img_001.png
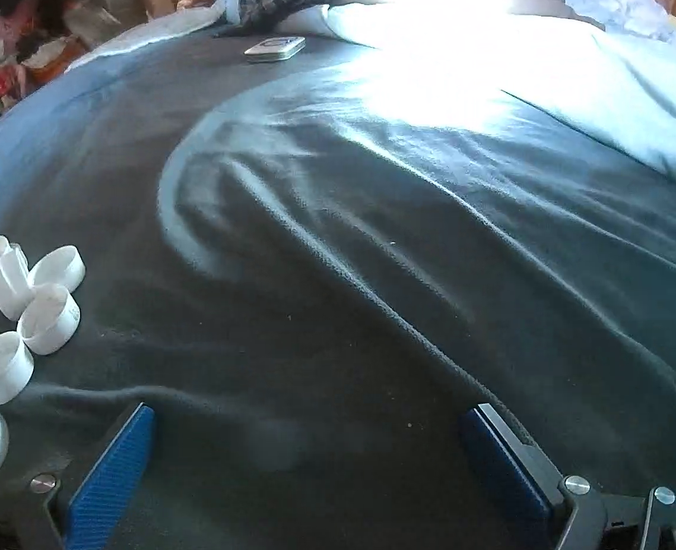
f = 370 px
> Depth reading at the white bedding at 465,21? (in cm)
39.0
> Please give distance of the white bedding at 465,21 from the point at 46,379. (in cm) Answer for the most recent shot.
56.1
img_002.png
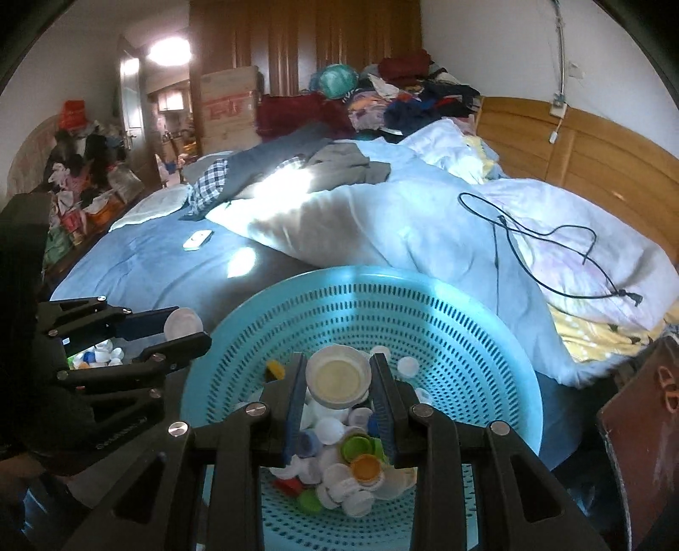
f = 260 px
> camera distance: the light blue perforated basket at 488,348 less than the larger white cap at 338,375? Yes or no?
no
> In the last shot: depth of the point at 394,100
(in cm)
130.8
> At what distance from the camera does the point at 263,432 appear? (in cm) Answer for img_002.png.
7.0
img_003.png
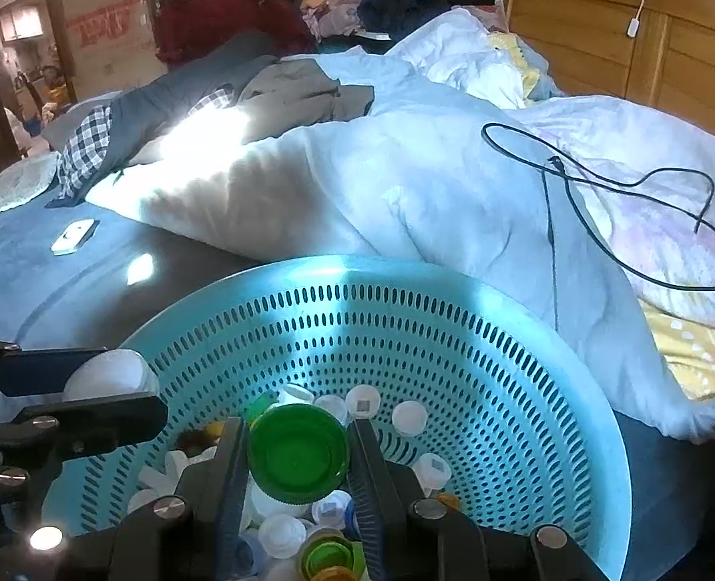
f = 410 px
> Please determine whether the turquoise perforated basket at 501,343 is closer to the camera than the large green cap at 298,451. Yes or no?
no
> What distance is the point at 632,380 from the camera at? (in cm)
31.1
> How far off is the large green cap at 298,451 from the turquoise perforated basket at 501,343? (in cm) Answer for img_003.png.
23.5
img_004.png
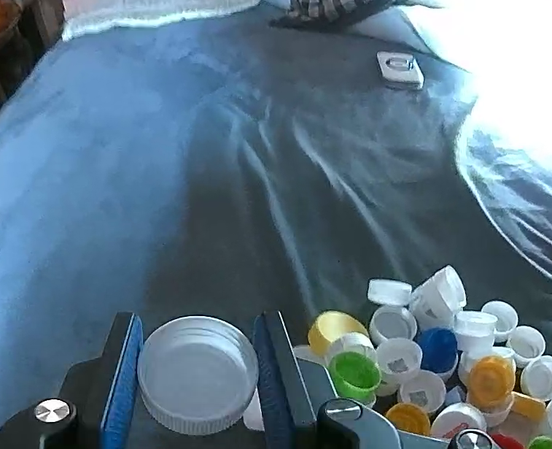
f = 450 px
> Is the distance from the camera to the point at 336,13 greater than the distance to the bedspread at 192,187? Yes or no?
yes
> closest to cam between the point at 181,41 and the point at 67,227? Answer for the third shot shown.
point at 67,227
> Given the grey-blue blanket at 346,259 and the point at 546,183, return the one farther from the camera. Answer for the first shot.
point at 546,183
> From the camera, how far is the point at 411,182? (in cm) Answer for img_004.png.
43.7
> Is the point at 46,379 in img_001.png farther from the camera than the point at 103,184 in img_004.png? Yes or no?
no
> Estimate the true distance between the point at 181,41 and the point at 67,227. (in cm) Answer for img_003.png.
113.7
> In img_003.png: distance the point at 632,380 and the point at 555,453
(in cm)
13.7
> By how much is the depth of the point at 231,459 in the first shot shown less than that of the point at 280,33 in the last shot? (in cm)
65.2
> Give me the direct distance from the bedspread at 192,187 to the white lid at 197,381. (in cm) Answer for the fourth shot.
32.9
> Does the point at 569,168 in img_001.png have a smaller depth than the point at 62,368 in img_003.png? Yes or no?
no
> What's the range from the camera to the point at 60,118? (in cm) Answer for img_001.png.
33.4
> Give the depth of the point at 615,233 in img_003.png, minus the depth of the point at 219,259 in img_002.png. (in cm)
-19.4
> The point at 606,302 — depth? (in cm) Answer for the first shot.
13.8
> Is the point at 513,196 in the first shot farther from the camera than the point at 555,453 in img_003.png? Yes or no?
no
